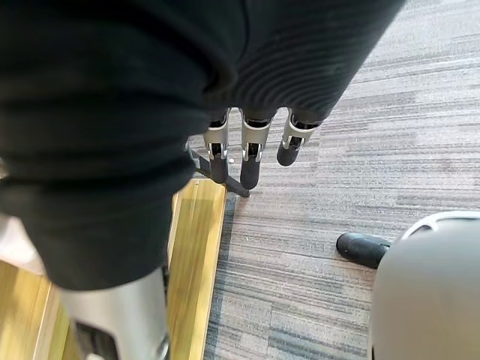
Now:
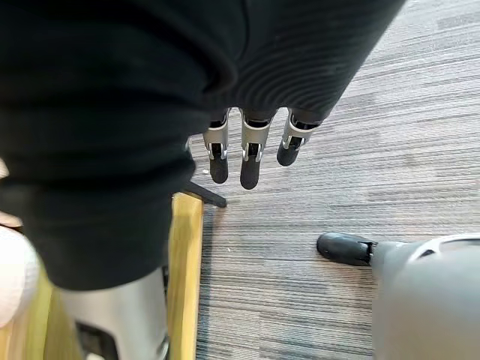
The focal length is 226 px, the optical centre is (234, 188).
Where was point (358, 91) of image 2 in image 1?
[399, 88]
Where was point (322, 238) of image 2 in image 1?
[343, 238]
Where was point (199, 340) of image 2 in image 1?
[211, 321]
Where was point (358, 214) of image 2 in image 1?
[385, 216]
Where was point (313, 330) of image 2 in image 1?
[324, 327]
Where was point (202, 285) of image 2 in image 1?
[218, 269]
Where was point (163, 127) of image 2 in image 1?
on the gripper
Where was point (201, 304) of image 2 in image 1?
[216, 287]
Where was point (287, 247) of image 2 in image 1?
[306, 243]
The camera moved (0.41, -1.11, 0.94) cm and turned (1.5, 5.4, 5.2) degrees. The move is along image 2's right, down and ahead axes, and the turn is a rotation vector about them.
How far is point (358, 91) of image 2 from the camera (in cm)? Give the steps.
Same point in image 1: (399, 88)
Lens distortion: small
Corrected for the turn = (399, 88) rotated by (-1.5, -5.4, -5.2) degrees = (358, 88)
Shift in y = 88 - 91 = -3 px, too small to triangulate
Depth ≈ 56.6 cm
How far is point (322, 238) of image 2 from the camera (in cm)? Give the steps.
Same point in image 1: (343, 238)
Lens distortion: small
Corrected for the turn = (343, 238) rotated by (-1.5, -5.4, -5.2) degrees = (322, 233)
Shift in y = 233 - 238 = -5 px, too small to triangulate
Depth ≈ 52.1 cm
